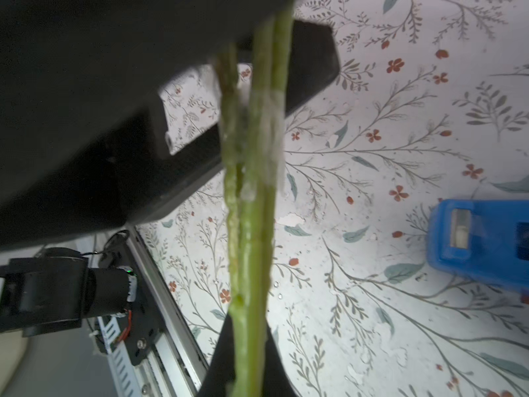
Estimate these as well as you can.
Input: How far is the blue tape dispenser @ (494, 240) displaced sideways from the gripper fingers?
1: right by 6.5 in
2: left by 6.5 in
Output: 1: right by 6.5 in
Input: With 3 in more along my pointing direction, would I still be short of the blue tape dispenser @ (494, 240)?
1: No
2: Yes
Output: 1: No
